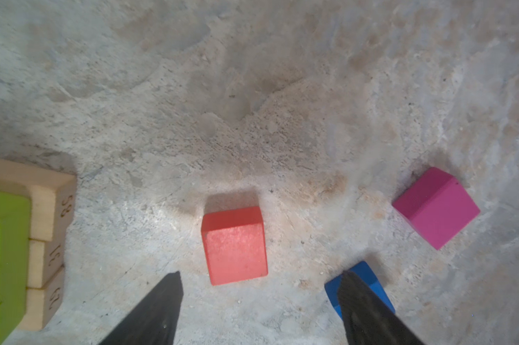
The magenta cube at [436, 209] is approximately 3.2 cm in width.
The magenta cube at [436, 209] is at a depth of 12.0 cm.
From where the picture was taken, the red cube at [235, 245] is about 11.1 cm away.
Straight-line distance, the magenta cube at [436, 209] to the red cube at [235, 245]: 10.4 cm.
